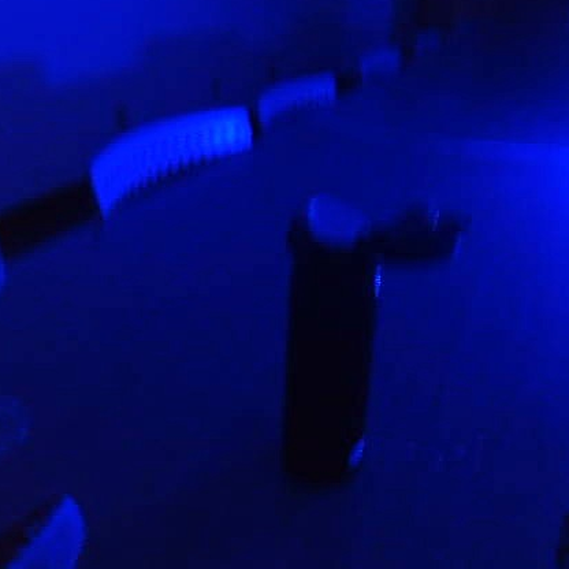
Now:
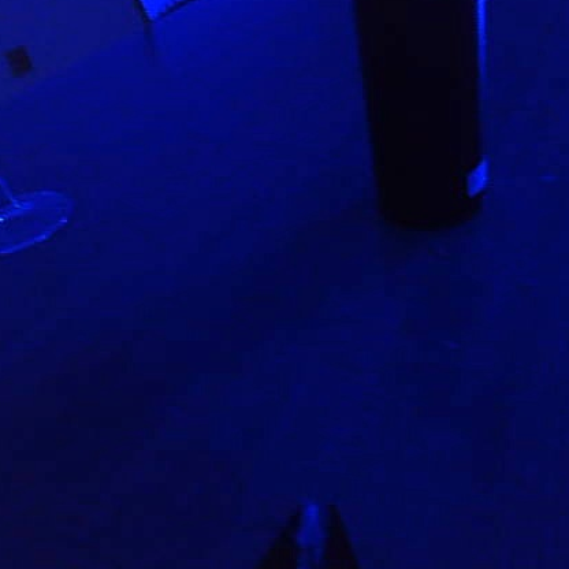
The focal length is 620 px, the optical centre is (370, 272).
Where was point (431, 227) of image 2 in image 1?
[320, 484]
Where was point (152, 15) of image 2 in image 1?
[105, 211]
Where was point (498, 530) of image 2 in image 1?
out of view
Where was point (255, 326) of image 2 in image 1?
[179, 562]
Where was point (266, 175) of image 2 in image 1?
[196, 410]
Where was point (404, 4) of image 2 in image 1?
[322, 351]
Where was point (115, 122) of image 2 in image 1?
[68, 328]
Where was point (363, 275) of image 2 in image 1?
[265, 523]
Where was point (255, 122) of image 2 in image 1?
[191, 351]
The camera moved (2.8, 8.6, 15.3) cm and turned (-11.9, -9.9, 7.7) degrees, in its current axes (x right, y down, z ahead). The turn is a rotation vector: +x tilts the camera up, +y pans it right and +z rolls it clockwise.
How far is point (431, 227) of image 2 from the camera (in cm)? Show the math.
Same point in image 1: (320, 484)
Lens distortion: small
Without the rotation = (320, 484) rotated by (11.9, 9.9, -7.7) degrees = (447, 346)
Parallax in y = 346 - 227 = 119 px
Pixels from centre = 346 - 272 = 74 px
Depth = (focal length * move down - pixels from centre * move ahead) / parallax = (620 * 8.6 - 74 * 15.3) / 119 = (5332 - 1132.2) / 119 = 4199.8 / 119 = 35.3 cm
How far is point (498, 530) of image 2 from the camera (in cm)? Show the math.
Same point in image 1: out of view, so can't triangulate
Depth by eye ~ 21.3 cm
